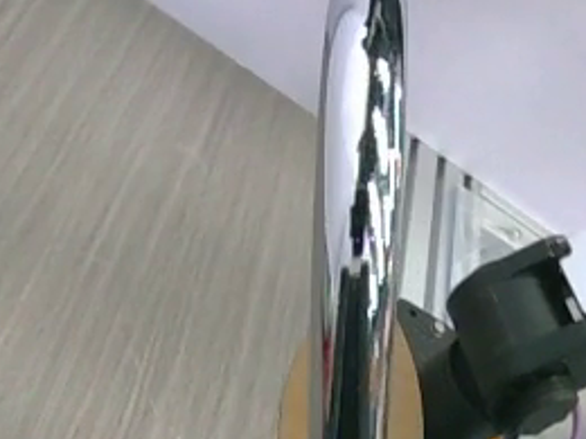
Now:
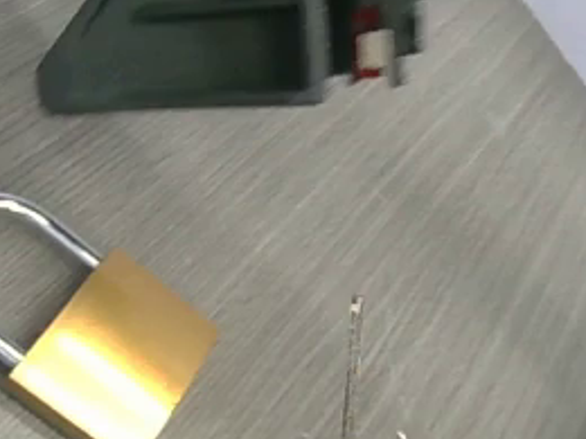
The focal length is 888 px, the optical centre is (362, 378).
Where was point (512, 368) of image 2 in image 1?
[267, 363]
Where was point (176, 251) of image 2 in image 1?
out of view
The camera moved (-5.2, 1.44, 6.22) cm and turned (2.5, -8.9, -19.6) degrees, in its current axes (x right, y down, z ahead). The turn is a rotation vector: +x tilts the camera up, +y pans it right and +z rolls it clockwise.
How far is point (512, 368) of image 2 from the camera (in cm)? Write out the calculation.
Match in image 1: (267, 363)
Lens distortion: small
Without the rotation = (267, 363) rotated by (-2.5, 8.9, 19.6) degrees = (407, 394)
Parallax in x = 407 - 512 = -105 px
Pixels from centre = 407 - 362 = 45 px
Depth = (focal length * move right - pixels from centre * move ahead) / parallax = (888 * (-5.2) - 45 * 6.22) / (-105) = (-4617.6 - 279.9) / (-105) = -4897.5 / (-105) = 46.6 cm
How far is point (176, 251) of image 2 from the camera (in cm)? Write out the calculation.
Match in image 1: out of view, so can't triangulate
Estimated depth: about 35.1 cm
